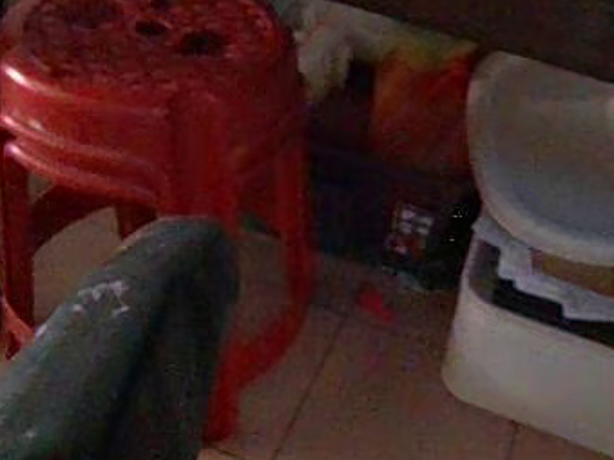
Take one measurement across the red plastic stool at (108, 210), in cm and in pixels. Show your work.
Actual size ≈ 35.0 cm
Edges: (1, 217), (308, 199)
Apparent size = sqrt((308 - 1)^2 + (217 - 199)^2) = 308 px
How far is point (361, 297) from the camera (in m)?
1.124
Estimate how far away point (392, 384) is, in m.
1.028
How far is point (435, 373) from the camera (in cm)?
105.6
